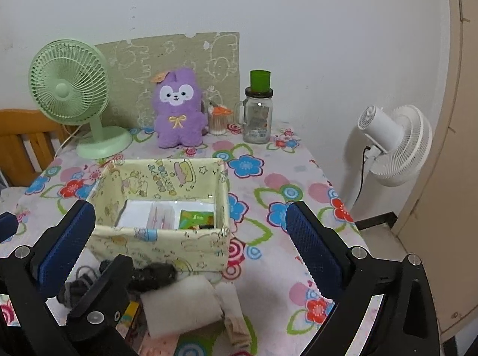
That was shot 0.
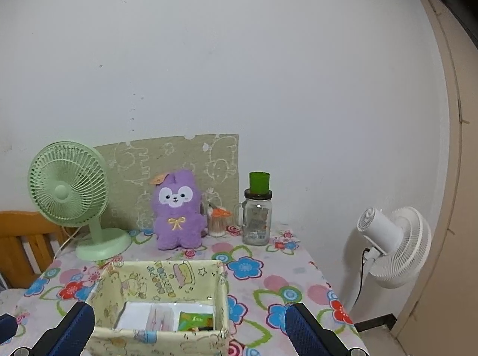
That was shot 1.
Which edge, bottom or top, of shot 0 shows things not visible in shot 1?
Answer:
bottom
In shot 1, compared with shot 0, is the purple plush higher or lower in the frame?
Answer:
lower
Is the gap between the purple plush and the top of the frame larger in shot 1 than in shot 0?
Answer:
yes
